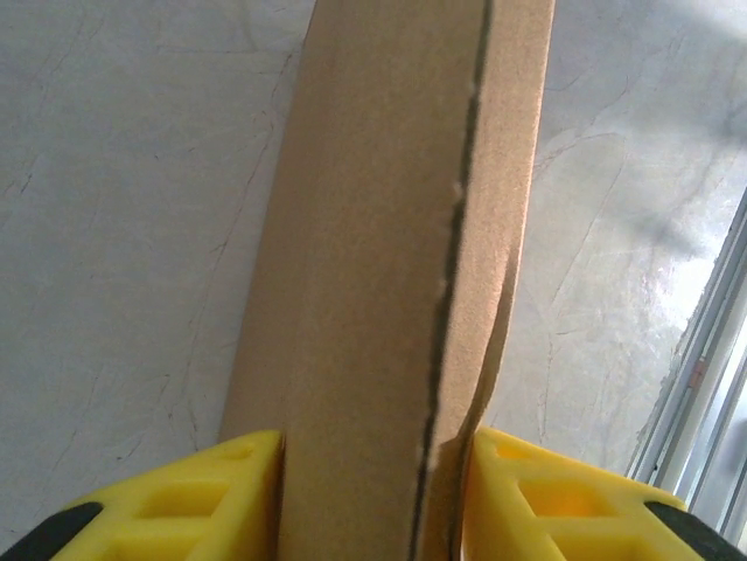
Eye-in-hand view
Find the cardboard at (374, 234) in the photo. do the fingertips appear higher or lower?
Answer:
lower
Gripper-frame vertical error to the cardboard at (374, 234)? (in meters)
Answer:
up by 0.045
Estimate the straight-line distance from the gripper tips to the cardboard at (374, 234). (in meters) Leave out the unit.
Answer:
0.046
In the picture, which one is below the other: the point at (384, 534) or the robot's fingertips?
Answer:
the point at (384, 534)
